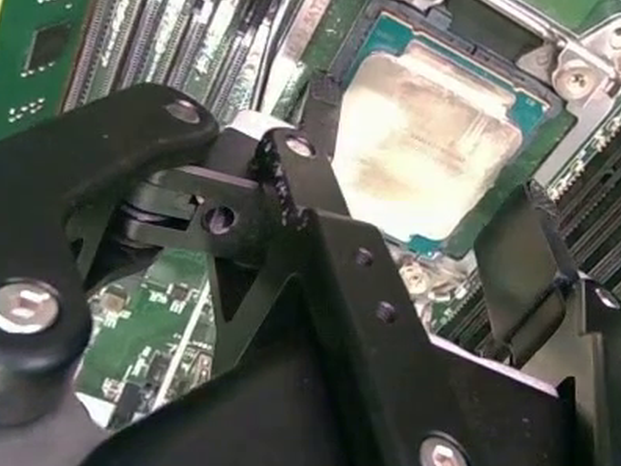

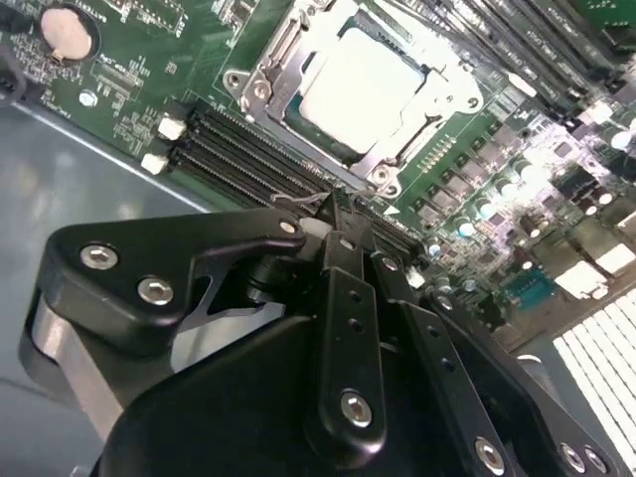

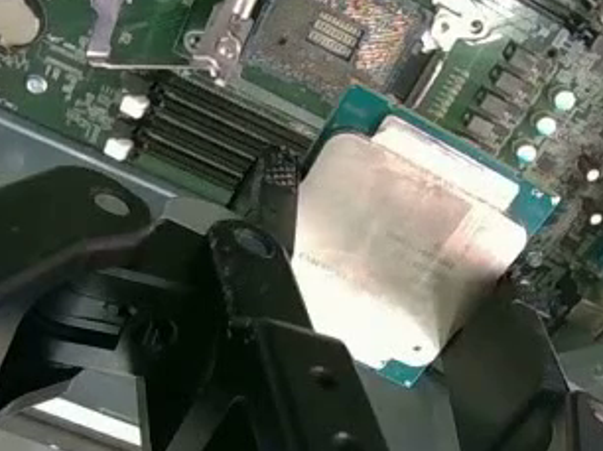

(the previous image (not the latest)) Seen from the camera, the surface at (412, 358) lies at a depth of 3.4 in.
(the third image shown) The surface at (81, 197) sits 4.0 in from the camera.
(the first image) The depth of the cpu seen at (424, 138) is 5.6 in.
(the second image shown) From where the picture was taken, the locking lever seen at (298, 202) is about 8.1 in away.
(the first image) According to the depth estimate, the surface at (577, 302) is 4.3 in from the camera.
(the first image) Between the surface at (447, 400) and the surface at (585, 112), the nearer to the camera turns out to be the surface at (447, 400).
